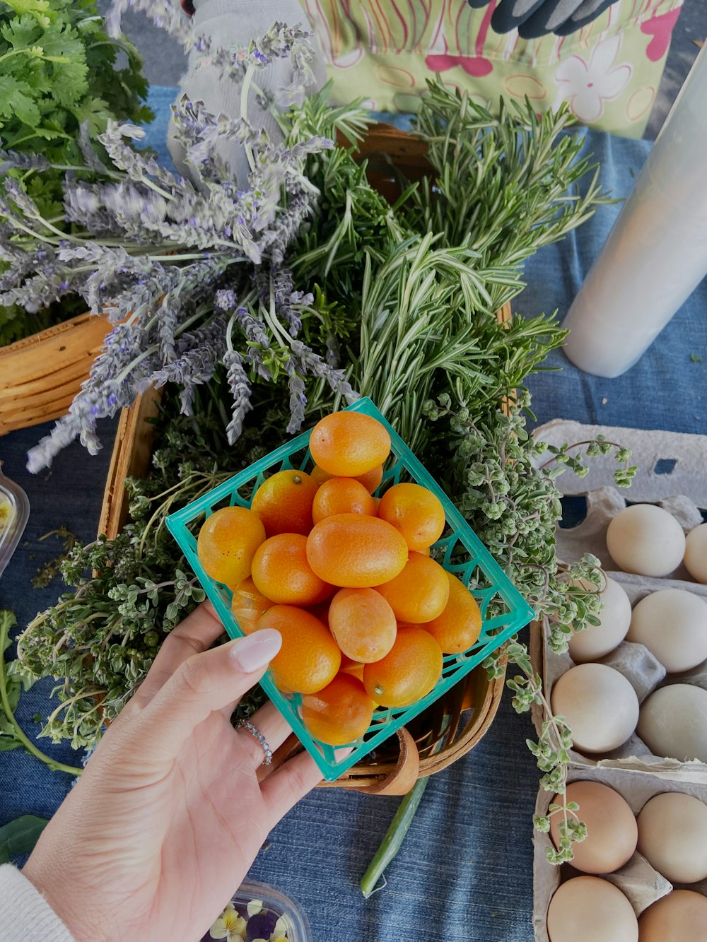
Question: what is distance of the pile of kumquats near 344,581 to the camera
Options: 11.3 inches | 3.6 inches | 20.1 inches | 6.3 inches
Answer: 11.3 inches

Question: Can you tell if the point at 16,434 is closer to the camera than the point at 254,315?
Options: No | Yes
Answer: No

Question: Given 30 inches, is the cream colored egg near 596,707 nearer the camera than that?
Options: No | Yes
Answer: Yes

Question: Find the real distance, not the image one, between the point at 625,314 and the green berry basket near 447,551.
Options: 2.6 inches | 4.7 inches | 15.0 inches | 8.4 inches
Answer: 8.4 inches

